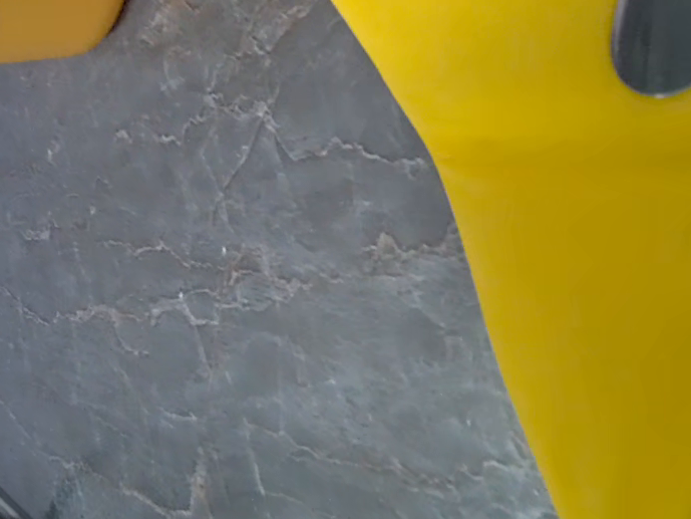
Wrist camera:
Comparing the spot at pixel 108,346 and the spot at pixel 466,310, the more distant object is the spot at pixel 108,346.
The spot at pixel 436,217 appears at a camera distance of 0.155 m.
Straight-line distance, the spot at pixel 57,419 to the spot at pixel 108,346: 0.081 m.
